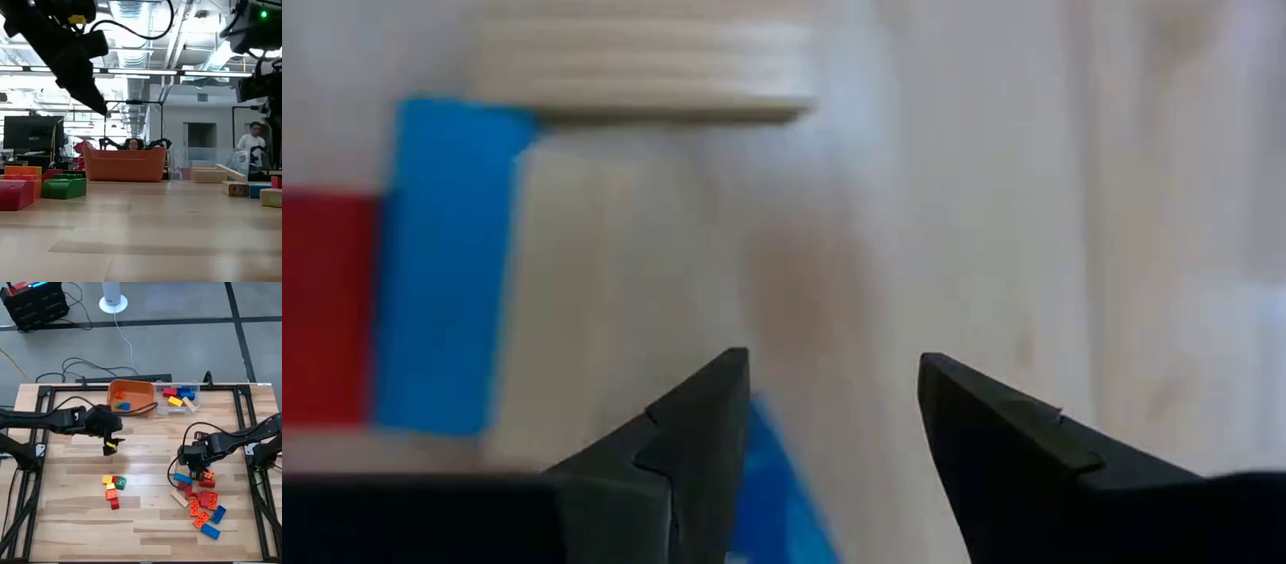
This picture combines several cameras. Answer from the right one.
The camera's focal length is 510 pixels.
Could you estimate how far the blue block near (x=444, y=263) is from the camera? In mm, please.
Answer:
112 mm
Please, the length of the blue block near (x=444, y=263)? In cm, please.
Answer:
7.5 cm
